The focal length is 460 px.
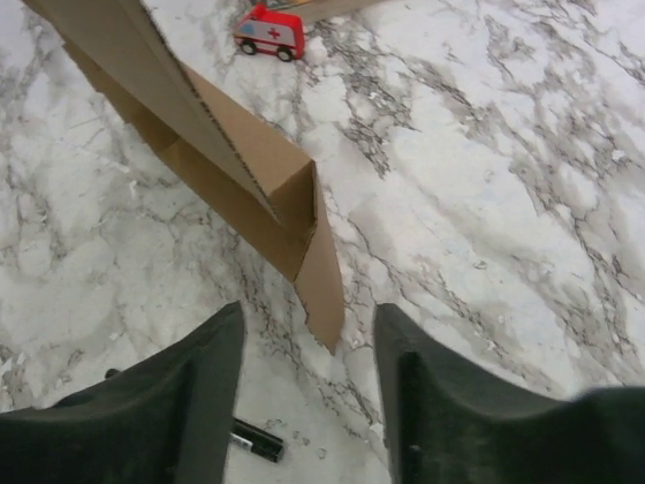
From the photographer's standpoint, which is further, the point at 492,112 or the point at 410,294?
the point at 492,112

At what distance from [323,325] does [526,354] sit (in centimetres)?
13.5

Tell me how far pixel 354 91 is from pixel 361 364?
0.808ft

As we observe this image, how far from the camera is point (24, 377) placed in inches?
12.31

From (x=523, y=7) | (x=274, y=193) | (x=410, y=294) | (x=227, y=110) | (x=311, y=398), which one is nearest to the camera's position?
(x=274, y=193)

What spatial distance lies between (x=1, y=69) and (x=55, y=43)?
0.061 m

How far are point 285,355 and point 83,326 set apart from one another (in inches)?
5.94

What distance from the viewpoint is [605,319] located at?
292 mm

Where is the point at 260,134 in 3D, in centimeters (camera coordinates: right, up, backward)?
(-3.0, 5.2, -22.2)

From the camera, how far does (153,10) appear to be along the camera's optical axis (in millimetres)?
502

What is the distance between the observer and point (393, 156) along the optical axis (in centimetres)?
37.3

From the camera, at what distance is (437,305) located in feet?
1.010

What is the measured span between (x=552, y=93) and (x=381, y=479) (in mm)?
339

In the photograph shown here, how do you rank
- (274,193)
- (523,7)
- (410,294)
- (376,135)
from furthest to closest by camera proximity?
(523,7)
(376,135)
(410,294)
(274,193)

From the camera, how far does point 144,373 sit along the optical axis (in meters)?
0.088

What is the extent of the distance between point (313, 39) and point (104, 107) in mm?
212

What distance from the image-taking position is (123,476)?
5.9 centimetres

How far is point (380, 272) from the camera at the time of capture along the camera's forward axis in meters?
0.324

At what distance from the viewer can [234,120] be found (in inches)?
9.03

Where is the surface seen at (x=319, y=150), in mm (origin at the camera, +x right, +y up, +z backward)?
(-2, 77, -384)

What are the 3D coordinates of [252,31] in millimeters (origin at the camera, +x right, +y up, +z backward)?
(-65, 196, -428)

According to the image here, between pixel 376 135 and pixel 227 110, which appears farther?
pixel 376 135
